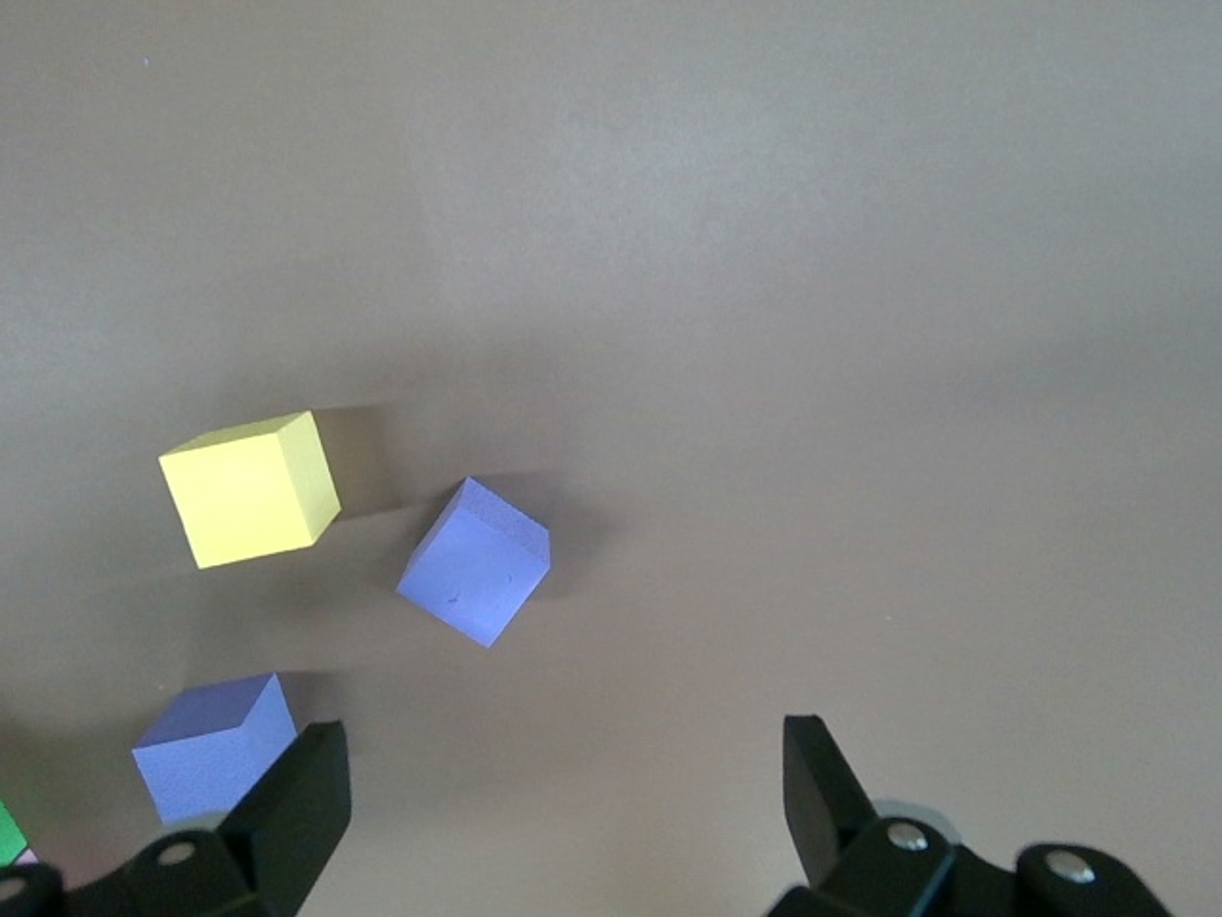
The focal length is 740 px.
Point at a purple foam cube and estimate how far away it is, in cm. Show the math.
Position in the image: (482, 558)
Edges: (441, 619), (516, 509)
Size in the image = √((516 − 441)² + (619 − 509)²) = 133 px
Physical size ≈ 7.6 cm
Distance = focal length × physical size / size in the image = 740 × 7.6 / 133 = 42.3 cm
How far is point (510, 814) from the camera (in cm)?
50.7
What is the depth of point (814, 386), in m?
0.452
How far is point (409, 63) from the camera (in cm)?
38.6
